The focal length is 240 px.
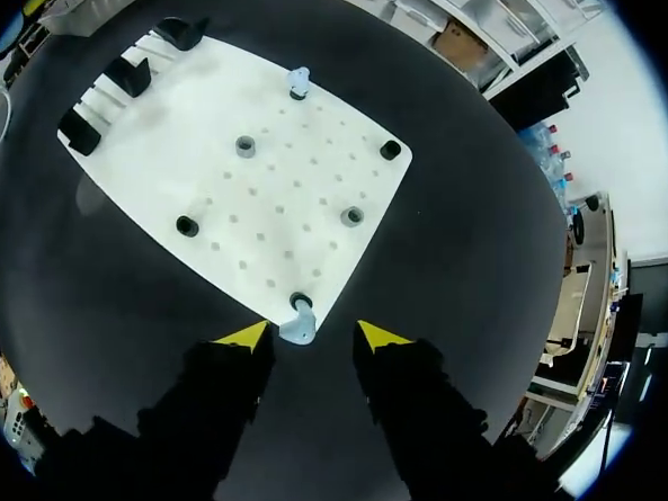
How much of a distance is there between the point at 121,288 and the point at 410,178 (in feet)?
0.755

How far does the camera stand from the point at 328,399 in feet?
0.490

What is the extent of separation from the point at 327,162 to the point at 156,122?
0.132 meters

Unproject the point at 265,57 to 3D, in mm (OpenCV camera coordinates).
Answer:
(-56, -163, 146)

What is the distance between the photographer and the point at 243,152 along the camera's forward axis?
13.0 cm

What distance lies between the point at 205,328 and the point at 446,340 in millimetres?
187

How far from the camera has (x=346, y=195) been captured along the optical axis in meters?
0.154

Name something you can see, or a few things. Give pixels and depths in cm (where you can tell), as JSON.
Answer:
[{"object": "small pale blue earbud", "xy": [299, 320]}, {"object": "board", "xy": [282, 202], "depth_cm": 14.2}]

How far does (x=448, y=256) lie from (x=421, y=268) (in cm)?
3.1

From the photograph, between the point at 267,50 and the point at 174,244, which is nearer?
the point at 174,244

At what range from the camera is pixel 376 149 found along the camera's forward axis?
6.41 inches

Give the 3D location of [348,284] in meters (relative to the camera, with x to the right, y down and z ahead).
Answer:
(0.010, 0.022, 0.156)

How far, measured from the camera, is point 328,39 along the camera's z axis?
16.4cm

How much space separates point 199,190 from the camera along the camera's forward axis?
0.416ft

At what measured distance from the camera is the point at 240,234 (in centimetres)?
13.4

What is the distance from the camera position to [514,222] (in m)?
0.217

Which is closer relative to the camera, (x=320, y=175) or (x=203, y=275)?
(x=203, y=275)

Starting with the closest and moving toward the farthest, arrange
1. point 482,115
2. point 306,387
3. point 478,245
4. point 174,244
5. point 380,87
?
point 174,244, point 306,387, point 380,87, point 478,245, point 482,115
